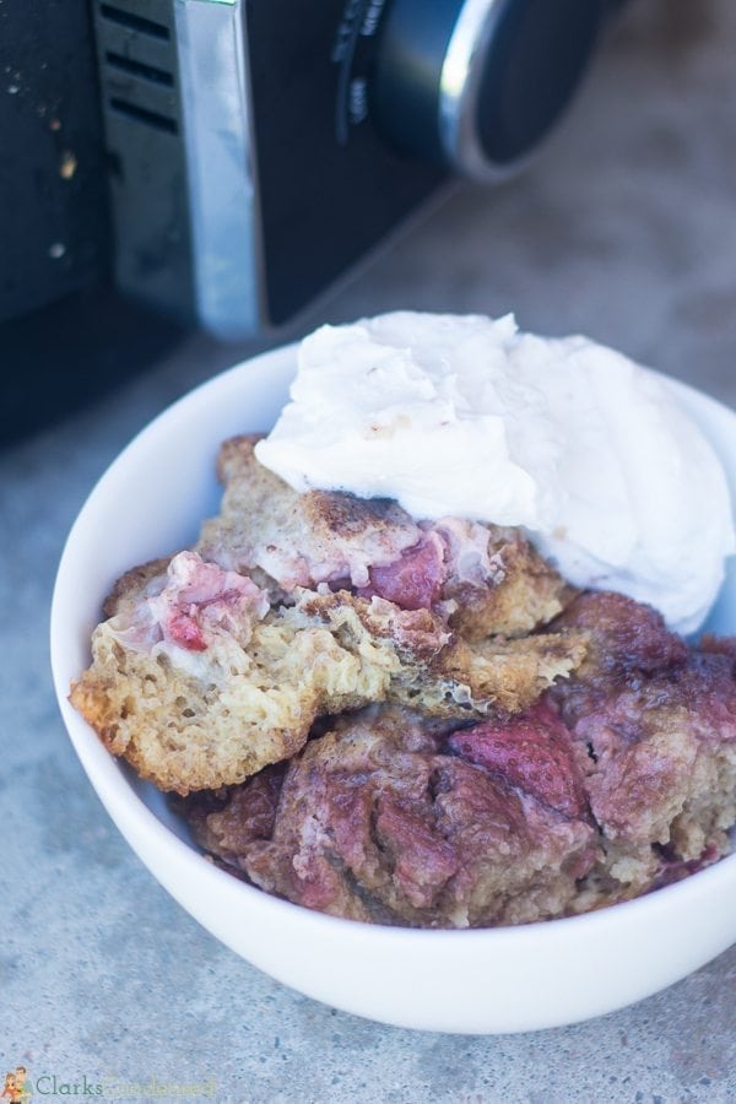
**Question:** What's the depth to the golden brown crust at [292, 682] in cm? Just the number.
**Answer:** 33.4

**Question:** Work out how long the golden brown crust at [292, 682] is. I need it in cm. Just the number.
**Answer:** 8.5

